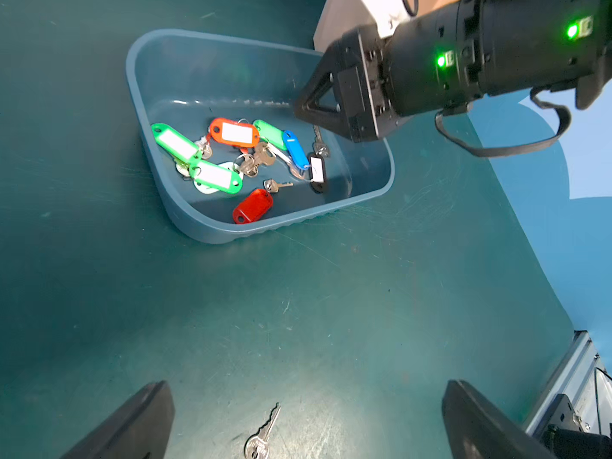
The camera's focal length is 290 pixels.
Shift the hand to face the pale-tagged key seen at [260, 443]: how much over and up or down? No need to be exact.
Left: 37 millimeters, down: 154 millimeters.
From the camera, how far is the pale-tagged key seen at [260, 443]? No need to be exact.
219 millimeters.
